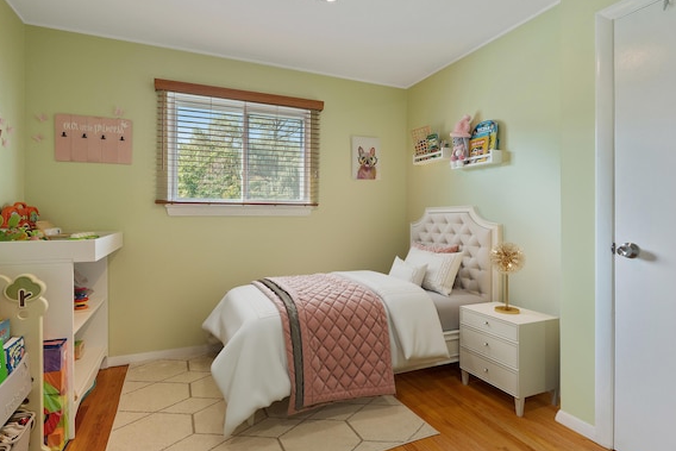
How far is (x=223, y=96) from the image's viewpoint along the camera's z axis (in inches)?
125

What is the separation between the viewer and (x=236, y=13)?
2547mm

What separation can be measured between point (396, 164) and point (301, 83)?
4.25ft

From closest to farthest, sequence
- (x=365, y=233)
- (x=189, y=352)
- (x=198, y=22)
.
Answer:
1. (x=198, y=22)
2. (x=189, y=352)
3. (x=365, y=233)

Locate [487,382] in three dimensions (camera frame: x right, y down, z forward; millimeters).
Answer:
(964, 1016, 2478)

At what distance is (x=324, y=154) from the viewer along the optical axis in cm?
365

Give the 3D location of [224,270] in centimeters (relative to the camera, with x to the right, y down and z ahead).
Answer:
(-100, 40, 327)

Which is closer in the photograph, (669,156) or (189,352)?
(669,156)

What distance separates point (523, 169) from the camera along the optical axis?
2757 mm

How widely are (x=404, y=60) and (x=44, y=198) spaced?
3115 millimetres

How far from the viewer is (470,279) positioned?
3.06 meters

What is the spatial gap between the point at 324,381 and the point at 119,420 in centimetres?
120

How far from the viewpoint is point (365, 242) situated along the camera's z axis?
3.90 metres

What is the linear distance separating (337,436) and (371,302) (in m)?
0.77

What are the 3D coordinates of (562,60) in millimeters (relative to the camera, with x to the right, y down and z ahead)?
(1255, -929, 2136)

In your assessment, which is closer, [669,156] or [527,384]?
[669,156]

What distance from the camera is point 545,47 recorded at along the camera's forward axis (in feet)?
8.45

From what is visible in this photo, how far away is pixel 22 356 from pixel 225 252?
5.53 feet

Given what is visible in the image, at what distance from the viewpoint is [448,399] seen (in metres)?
2.46

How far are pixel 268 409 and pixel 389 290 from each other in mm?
1064

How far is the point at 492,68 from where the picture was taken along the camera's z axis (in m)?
3.01

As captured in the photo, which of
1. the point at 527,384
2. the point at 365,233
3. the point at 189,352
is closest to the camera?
the point at 527,384
